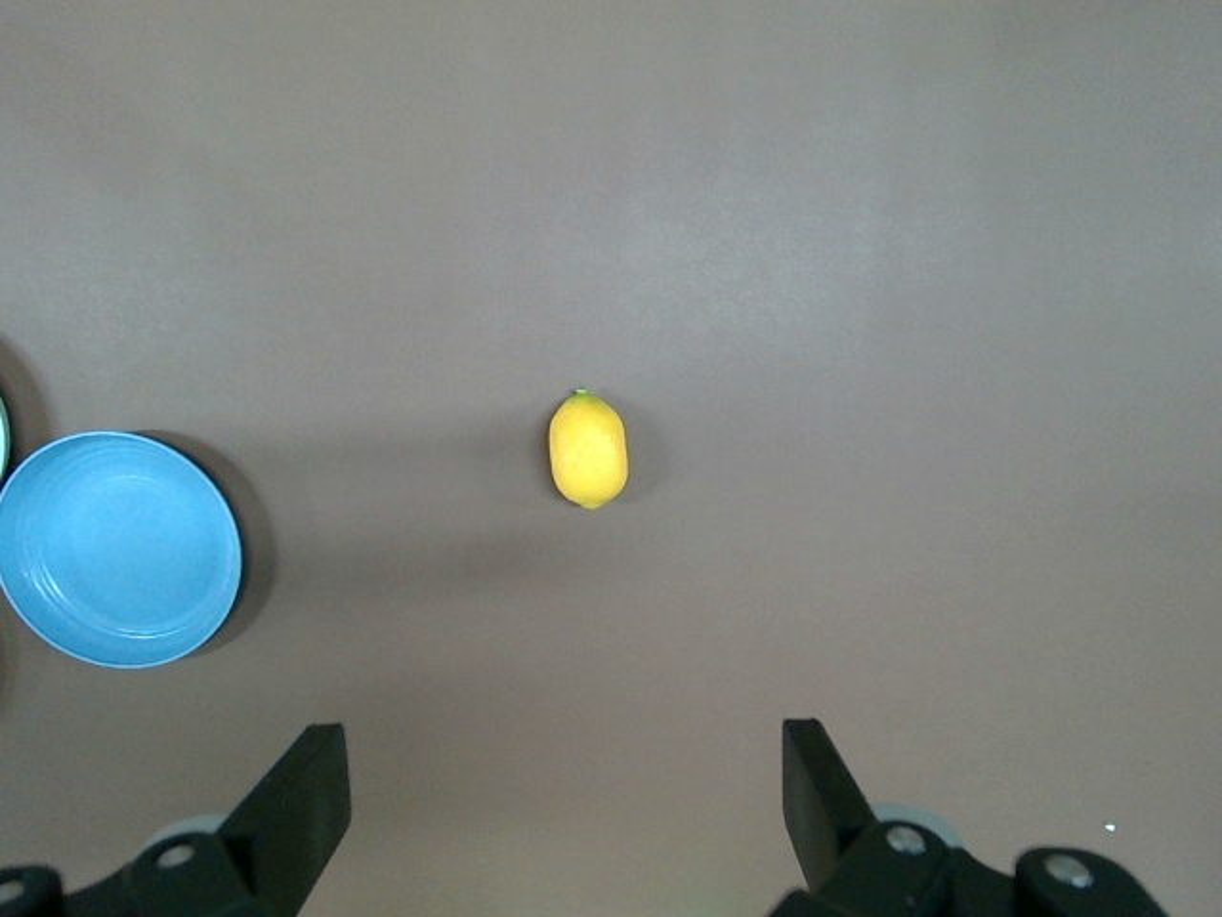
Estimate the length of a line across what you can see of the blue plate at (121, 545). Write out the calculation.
Real span ~ 19.4 cm
Edges: (121, 434), (121, 667)
Span in pixels = 667 - 434 = 233 px
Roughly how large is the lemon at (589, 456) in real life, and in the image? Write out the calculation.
Real span ~ 8.9 cm
Edges: (589, 392), (589, 509)
Span in pixels = 509 - 392 = 117 px
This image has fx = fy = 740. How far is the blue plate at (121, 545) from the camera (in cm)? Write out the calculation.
Depth = focal length * real span / span in pixels = 740 * 19.4 / 233 = 61.6 cm
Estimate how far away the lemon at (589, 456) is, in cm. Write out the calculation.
Depth = focal length * real span / span in pixels = 740 * 8.9 / 117 = 56.3 cm
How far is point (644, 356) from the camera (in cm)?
59.4
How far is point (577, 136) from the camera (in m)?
0.567
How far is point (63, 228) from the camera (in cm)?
57.4
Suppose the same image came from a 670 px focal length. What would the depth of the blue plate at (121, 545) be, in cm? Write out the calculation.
Depth = focal length * real span / span in pixels = 670 * 19.4 / 233 = 55.8 cm
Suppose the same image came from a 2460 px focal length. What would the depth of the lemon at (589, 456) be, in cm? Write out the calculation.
Depth = focal length * real span / span in pixels = 2460 * 8.9 / 117 = 187.1 cm
